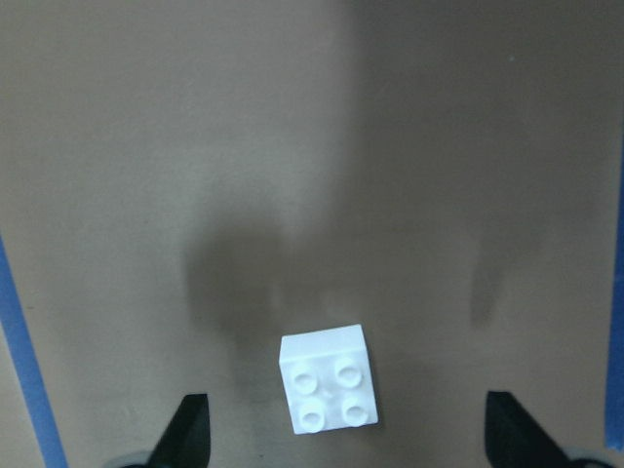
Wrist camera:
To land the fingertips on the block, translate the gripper 0.01 metres left, 0.01 metres up and 0.01 metres forward.
